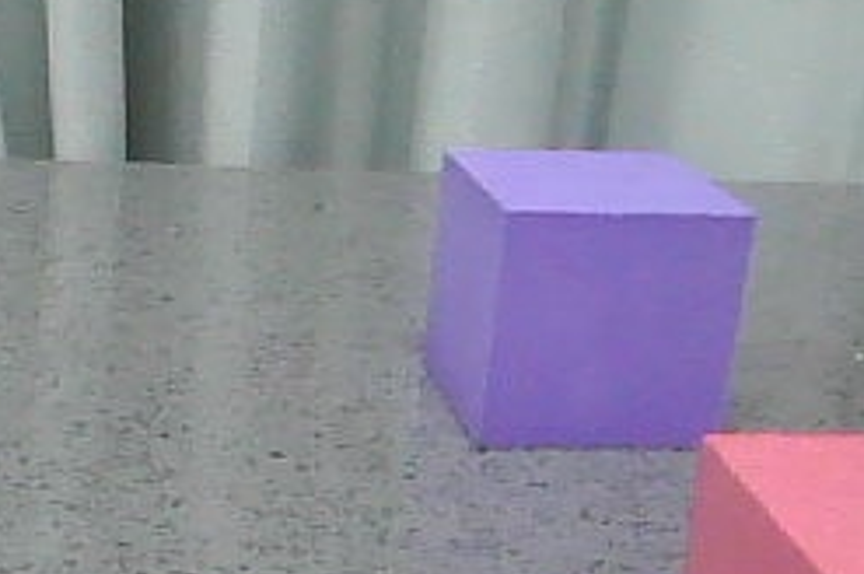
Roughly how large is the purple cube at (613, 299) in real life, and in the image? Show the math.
Real size ≈ 7.9 cm
Edges: (432, 299), (739, 299)
Apparent size = 739 − 432 = 307 px
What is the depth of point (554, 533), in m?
0.371
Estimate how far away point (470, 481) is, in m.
0.394
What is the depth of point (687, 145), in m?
0.694
